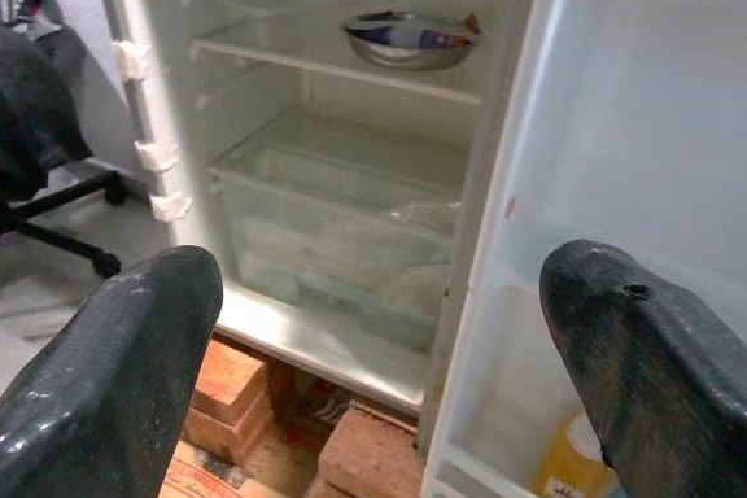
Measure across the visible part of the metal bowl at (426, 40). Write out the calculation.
True size ≈ 14.4 cm
Edge pixels: (348, 40), (477, 40)
Size in the image = 477 - 348 = 129 px
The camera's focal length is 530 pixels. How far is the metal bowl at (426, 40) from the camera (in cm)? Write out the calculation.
Distance from the camera = focal length · true size / size in the image = 530 · 14.4 / 129 = 59.2 cm
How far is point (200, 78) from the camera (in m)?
0.680
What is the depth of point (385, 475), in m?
0.685
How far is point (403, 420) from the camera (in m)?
0.737
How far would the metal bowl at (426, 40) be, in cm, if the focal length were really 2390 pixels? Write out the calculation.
Distance from the camera = focal length · true size / size in the image = 2390 · 14.4 / 129 = 266.8 cm
